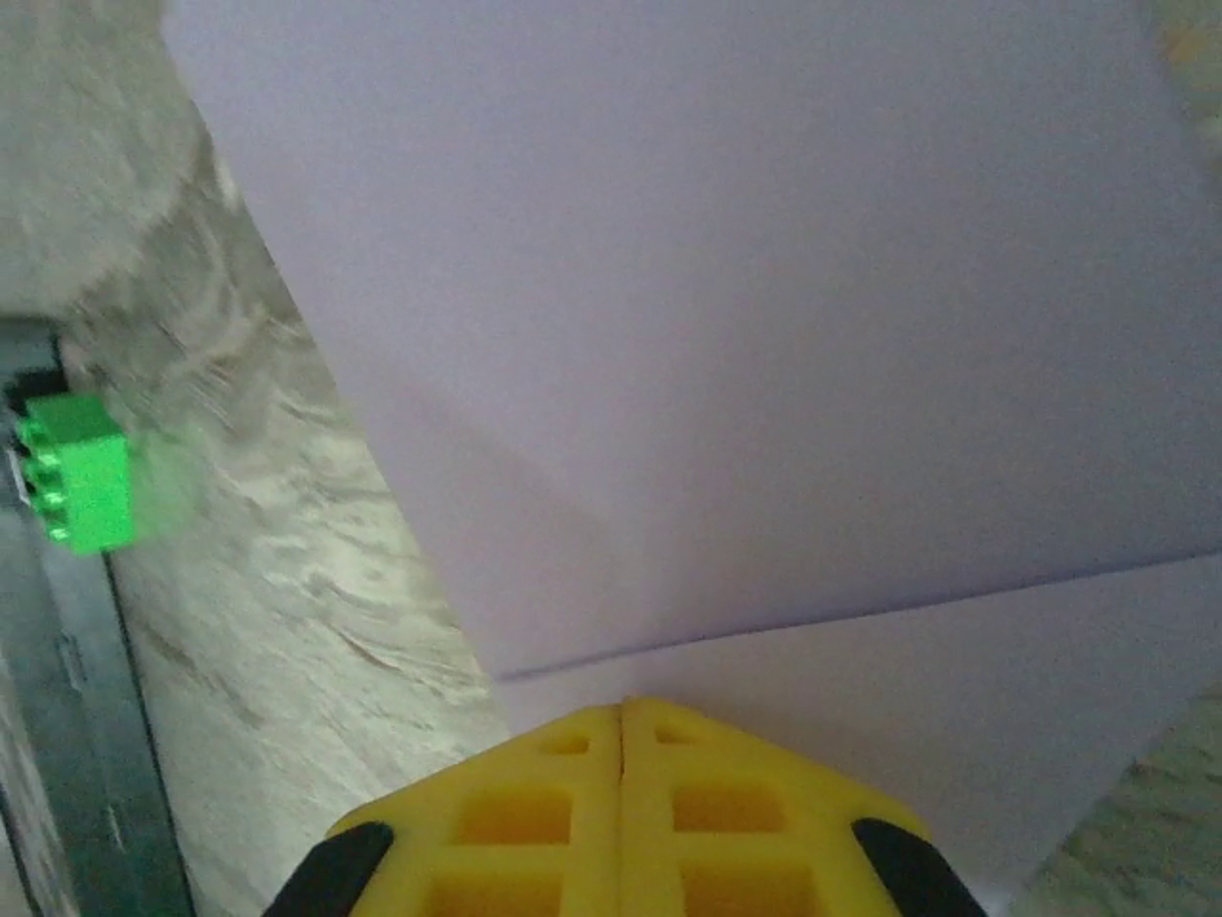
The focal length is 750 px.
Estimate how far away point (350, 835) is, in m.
0.063
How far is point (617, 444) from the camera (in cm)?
10.4
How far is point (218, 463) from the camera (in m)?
0.204
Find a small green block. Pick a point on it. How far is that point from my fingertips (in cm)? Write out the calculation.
Where the fingertips would meet: pixel (622, 741), depth ≈ 9.3 cm
Small green block: pixel (79, 467), depth ≈ 24.9 cm
Ahead = object depth − fingertip depth = 24.9 − 9.3 = 15.6 cm
Right of the fingertips ≈ -18.1 cm
Down from the fingertips ≈ -3.3 cm
Total distance = √(ahead² + right² + down²) = √(15.6² + (-18.1)² + (-3.3)²) = 24.1 cm
